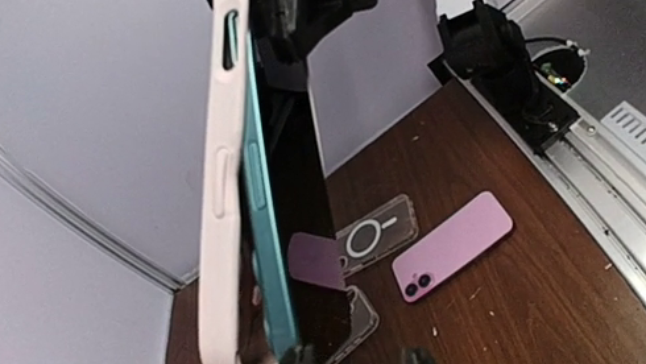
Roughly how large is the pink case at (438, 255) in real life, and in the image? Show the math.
Physical span ≈ 14.4 cm
Edge pixels: (399, 286), (502, 207)
Span in the image = √((502 - 399)² + (286 - 207)²) = 130 px
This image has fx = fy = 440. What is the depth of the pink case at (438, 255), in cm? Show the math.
Distance = focal length × physical span / span in the image = 440 × 14.4 / 130 = 48.7 cm
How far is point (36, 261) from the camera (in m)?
0.64
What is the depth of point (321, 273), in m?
0.14
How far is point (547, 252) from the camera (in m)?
0.40
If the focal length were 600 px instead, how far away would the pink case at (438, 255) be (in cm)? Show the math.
Distance = focal length × physical span / span in the image = 600 × 14.4 / 130 = 66.5 cm
